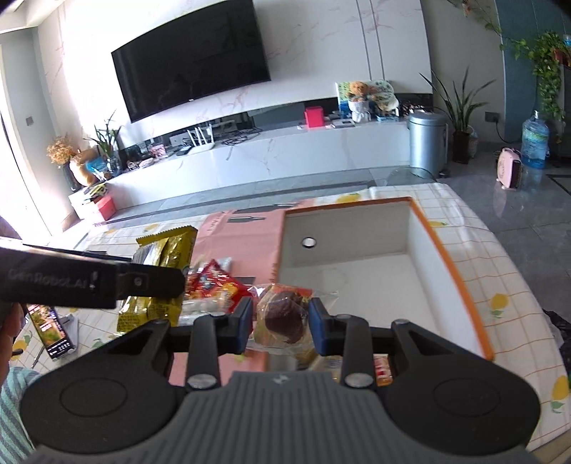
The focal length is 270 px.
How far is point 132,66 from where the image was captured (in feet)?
4.92

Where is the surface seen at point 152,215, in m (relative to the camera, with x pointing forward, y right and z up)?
(1.844, -0.976, 0.185)

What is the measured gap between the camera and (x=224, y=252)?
0.57 meters

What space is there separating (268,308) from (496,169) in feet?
7.08

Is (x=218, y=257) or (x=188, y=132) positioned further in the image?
(x=188, y=132)

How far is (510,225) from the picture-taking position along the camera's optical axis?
1003 mm

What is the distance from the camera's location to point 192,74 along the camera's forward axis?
5.171 ft

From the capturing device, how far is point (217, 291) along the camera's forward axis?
0.43m

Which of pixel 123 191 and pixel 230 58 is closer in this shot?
pixel 230 58

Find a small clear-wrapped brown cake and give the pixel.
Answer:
[283, 315]

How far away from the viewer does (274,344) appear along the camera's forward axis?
129 millimetres

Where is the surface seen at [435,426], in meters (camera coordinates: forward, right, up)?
(0.038, 0.031, -0.038)

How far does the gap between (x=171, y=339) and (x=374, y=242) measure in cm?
42.1

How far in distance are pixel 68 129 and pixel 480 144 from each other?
387.5 centimetres

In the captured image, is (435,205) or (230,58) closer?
(435,205)

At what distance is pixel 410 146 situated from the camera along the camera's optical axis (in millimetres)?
1531

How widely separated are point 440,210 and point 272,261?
1.318 feet

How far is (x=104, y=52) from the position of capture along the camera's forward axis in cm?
145.3
